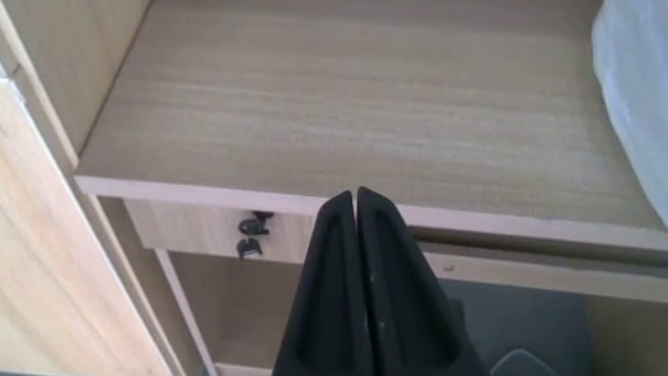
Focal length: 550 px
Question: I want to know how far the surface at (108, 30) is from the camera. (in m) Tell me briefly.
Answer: Around 0.556 m.

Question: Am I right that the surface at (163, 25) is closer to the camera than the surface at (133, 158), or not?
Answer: no

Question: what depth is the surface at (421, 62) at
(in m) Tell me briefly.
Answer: It's about 0.623 m away.

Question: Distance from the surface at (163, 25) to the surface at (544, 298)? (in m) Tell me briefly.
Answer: Straight line: 1.004 m.

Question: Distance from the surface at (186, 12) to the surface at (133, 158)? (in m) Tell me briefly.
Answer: Approximately 0.231 m.

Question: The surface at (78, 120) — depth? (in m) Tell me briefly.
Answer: About 0.506 m.

